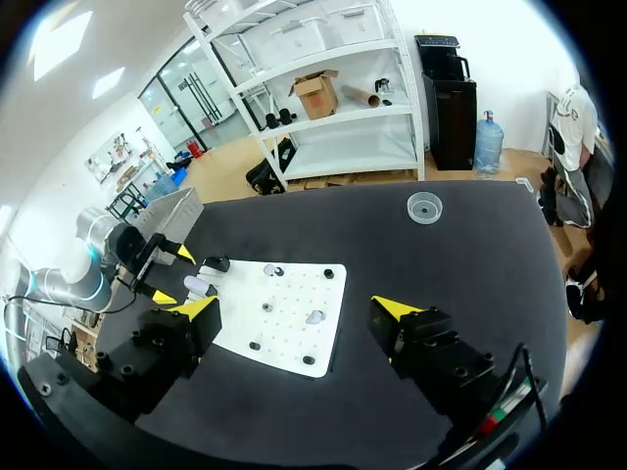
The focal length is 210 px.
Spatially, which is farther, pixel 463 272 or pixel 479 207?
pixel 479 207

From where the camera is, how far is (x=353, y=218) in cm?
34.6

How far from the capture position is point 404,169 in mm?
1424

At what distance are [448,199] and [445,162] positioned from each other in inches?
52.01

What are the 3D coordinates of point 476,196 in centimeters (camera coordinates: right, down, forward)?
(30.8, -5.7, 26.5)

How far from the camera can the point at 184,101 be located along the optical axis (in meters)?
2.890

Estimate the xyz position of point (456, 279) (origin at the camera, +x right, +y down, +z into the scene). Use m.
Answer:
(0.202, 0.067, 0.210)

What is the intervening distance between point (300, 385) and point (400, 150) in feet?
5.223

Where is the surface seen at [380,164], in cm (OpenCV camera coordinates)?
(56.2, -46.1, 135.3)

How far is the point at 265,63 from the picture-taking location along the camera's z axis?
50.65 inches

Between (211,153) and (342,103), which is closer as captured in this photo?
(342,103)

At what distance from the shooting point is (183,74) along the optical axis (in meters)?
2.431

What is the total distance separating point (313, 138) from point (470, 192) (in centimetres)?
183.5

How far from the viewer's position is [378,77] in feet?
3.947

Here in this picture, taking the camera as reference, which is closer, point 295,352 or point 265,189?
point 295,352

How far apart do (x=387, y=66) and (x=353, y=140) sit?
2.486 ft

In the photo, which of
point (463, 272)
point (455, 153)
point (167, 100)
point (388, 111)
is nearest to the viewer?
point (463, 272)

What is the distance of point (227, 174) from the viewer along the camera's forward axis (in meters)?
2.609

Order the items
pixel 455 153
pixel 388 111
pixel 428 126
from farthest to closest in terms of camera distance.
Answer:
pixel 428 126
pixel 455 153
pixel 388 111

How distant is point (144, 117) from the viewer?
2937 millimetres

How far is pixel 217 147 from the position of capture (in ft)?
12.590

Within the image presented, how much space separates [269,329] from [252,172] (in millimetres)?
1975

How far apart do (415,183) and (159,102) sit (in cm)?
465.4
